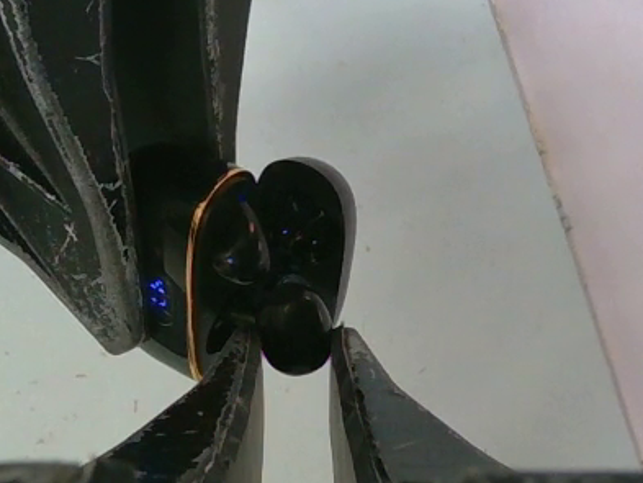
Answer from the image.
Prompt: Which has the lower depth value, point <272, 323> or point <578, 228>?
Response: point <272, 323>

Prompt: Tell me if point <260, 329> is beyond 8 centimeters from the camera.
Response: Yes

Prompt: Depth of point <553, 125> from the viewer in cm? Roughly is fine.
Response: 69

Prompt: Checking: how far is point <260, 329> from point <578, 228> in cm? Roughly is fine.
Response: 62

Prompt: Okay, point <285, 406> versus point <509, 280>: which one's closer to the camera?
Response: point <285, 406>

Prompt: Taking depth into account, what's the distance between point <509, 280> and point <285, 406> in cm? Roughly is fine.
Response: 26

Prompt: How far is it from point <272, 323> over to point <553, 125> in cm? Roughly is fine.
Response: 61

